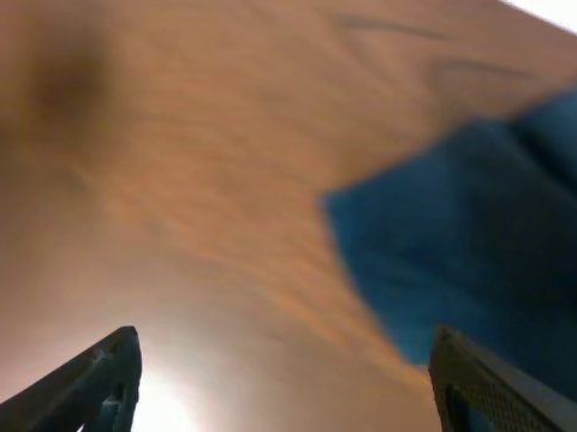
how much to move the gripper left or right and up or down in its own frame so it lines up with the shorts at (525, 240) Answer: right 19.1 cm; down 7.4 cm
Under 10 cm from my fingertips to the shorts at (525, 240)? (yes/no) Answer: no
